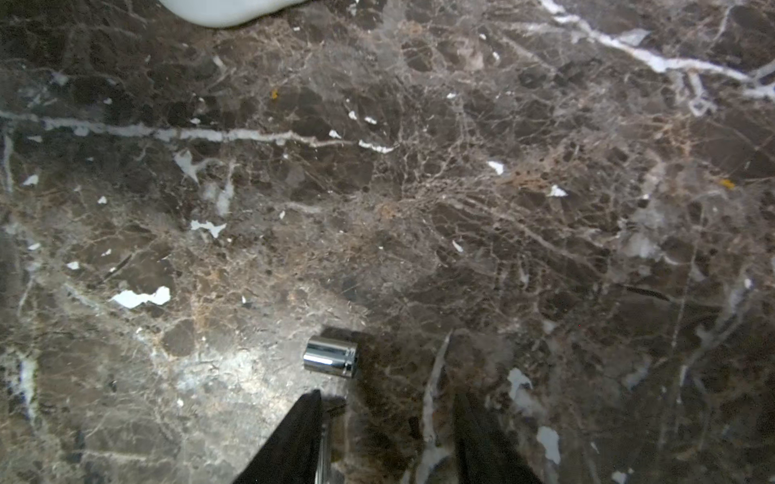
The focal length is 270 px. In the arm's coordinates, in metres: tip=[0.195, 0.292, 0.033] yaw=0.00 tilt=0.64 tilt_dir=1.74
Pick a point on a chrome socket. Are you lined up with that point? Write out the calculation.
Chrome socket: at (331, 357)
Where the gripper would land if lowered straight down: (391, 382)
Error right in the image: about -0.024 m
Error up in the image: about 0.011 m
Image right, in the arm's axes = (cos(yaw), sin(yaw)) = (cos(0.00), sin(0.00)) = (1.000, 0.000)
Image up, in the arm's axes = (-sin(yaw), cos(yaw)) = (0.000, 1.000)
Move = error right * image right + error up * image up = -0.024 * (1.000, 0.000) + 0.011 * (0.000, 1.000) = (-0.024, 0.011) m
New position = tip + move = (0.195, 0.292) + (-0.024, 0.011) = (0.171, 0.303) m
Length of the move = sqrt((-0.024)^2 + 0.011^2) = 0.026 m
Lined up (within 0.02 m)? 0.026 >= 0.02, so no
